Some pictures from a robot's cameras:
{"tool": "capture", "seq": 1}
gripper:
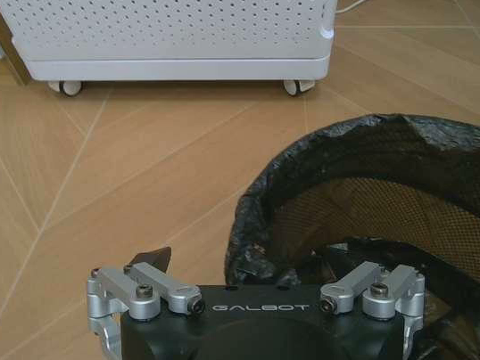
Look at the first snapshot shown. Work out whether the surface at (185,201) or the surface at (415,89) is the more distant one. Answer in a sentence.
The surface at (415,89) is farther.
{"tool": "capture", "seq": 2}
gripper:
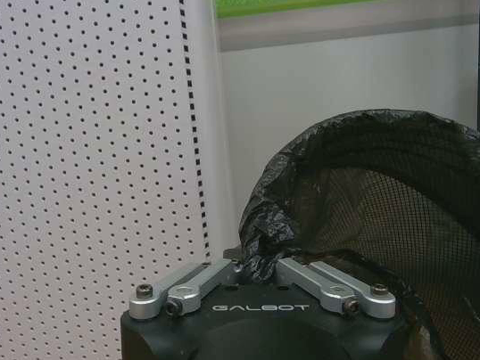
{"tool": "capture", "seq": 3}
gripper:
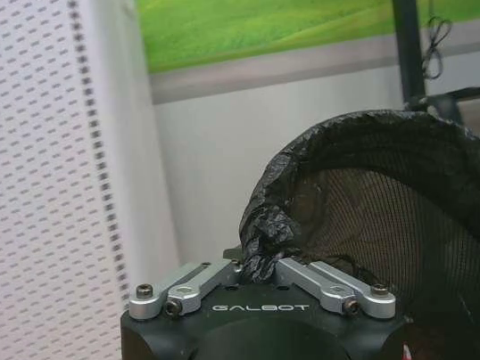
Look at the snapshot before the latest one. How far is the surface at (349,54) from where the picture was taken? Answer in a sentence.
I'd estimate 90.3 cm.
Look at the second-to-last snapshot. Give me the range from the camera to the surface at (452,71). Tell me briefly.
Maybe 90.0 cm.
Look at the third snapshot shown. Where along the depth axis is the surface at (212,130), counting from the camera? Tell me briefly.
Roughly 96.4 cm from the viewpoint.
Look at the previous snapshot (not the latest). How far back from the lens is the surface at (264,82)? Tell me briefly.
Roughly 92.5 cm.
